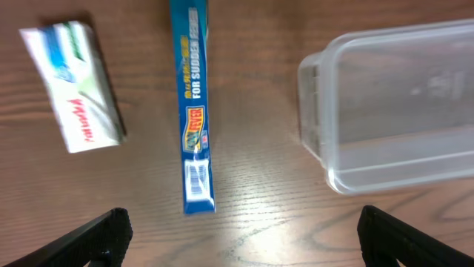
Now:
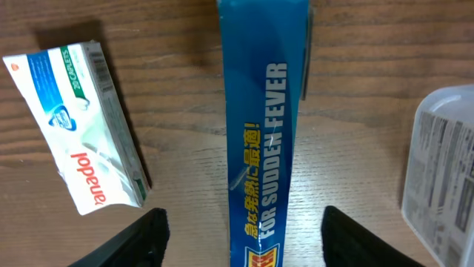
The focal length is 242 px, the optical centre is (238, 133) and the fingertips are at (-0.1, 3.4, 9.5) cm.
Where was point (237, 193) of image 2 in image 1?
[180, 75]
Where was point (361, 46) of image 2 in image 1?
[261, 31]
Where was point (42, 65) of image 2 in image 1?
[49, 35]
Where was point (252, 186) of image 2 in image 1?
[186, 68]
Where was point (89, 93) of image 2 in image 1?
[84, 55]
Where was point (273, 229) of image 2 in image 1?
[199, 95]
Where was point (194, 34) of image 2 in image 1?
[156, 21]
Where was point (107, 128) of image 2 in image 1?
[96, 80]
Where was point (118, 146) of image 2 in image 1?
[103, 94]
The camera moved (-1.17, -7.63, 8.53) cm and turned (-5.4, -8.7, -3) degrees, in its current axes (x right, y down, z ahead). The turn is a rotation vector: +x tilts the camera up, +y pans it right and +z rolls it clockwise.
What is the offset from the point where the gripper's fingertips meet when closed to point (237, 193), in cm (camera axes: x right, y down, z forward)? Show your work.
Same point in image 1: (180, 75)
Lens distortion: small
Without the rotation = (180, 75) rotated by (5.4, 8.7, 3) degrees = (220, 50)
Parallax in y = 50 - 193 = -143 px
Pixels from centre = 50 - 133 = -83 px
Depth = (focal length · move down - pixels from centre · move ahead) / parallax = (242 · (-7.63) - (-83) · 8.53) / (-143) = (-1846.46 - (-707.99)) / (-143) = -1138.47 / (-143) = 8.0 cm
Right of the camera = (x - centre x) · depth / focal length = (237 - 238) · 8.0 / 242 = 0.0 cm
Down from the camera = (y - centre y) · depth / focal length = (193 - 133) · 8.0 / 242 = 2.0 cm
From the fingertips = (right, down, depth) - fingertips = (0.0, 2.0, 8.0) - (-0.1, 3.4, 9.5) = (0.1, -1.4, -1.5) cm
Between the fingers? no
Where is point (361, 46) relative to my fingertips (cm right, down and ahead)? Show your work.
Same point in image 1: (261, 31)
Lens distortion: small
Without the rotation = (261, 31) rotated by (5.4, 8.7, 3) degrees = (307, 2)
Parallax in x = 307 - 361 = -54 px
Pixels from centre = 307 - 238 = 69 px
Depth = (focal length · move right - pixels from centre · move ahead) / parallax = (242 · (-1.17) - 69 · 8.53) / (-54) = (-283.14 - 588.57) / (-54) = -871.71 / (-54) = 16.1 cm
Right of the camera ≈ 8.3 cm
Down from the camera ≈ -5.9 cm
From the fingertips = (right, down, depth) - fingertips = (8.3, -5.9, 16.1) - (-0.1, 3.4, 9.5) = (8.4, -9.3, 6.6) cm
Between the fingers? no
